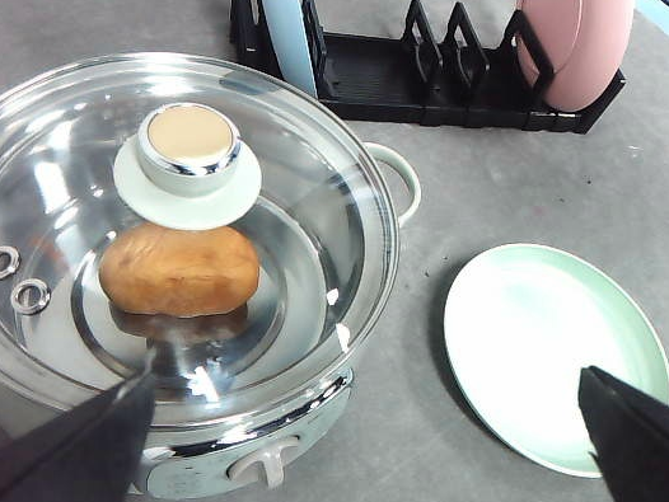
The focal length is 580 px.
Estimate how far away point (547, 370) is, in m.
0.487
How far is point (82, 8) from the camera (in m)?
0.583
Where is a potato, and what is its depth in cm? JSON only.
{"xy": [157, 271], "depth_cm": 34.2}
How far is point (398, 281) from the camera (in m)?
0.502
